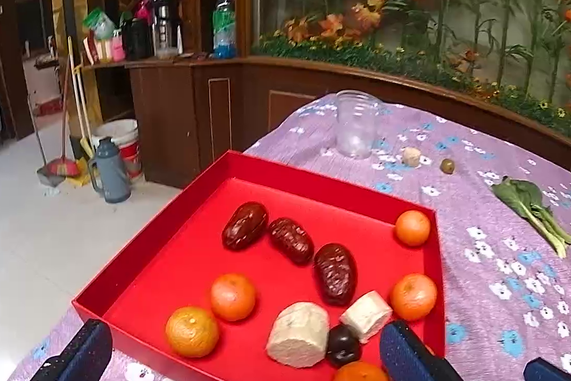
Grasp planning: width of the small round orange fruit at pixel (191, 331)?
33 millimetres
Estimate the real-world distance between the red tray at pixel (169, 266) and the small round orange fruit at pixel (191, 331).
86 millimetres
